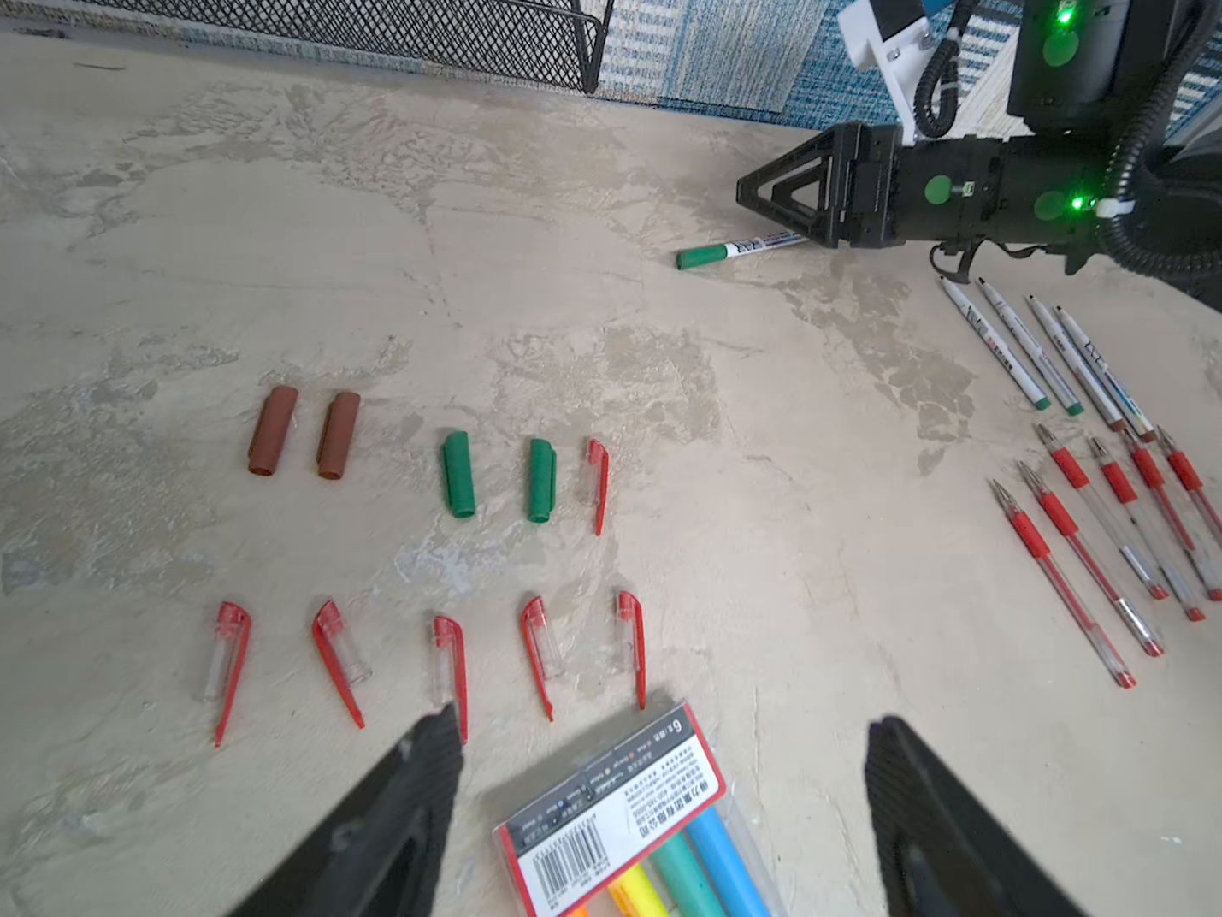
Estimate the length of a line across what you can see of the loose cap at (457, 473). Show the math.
Actual size ≈ 4.3 cm
Edge pixels: (453, 432), (463, 517)
Size in pixels = √((463 - 453)² + (517 - 432)²) = 86 px
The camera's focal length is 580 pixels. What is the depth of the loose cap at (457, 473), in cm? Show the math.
Depth = focal length × actual size / size in pixels = 580 × 4.3 / 86 = 29.0 cm
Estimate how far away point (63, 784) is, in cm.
21.1
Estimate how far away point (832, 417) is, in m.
0.400
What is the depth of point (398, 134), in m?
0.406
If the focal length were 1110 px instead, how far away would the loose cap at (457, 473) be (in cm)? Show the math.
Depth = focal length × actual size / size in pixels = 1110 × 4.3 / 86 = 55.5 cm
